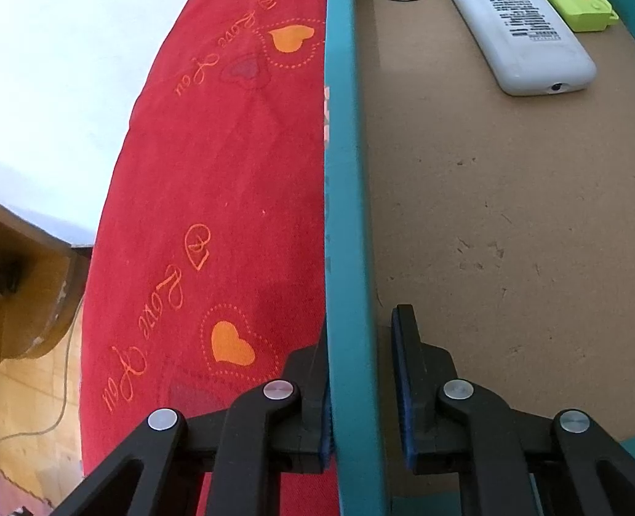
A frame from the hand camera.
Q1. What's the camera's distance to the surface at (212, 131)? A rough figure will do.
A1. 18 centimeters

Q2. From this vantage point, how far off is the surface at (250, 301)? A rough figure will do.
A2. 15 centimeters

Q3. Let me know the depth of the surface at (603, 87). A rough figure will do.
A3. 14 centimeters

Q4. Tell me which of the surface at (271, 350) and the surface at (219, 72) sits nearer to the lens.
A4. the surface at (271, 350)

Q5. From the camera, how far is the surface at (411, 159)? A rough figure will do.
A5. 15 centimeters

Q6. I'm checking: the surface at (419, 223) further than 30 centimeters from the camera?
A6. no

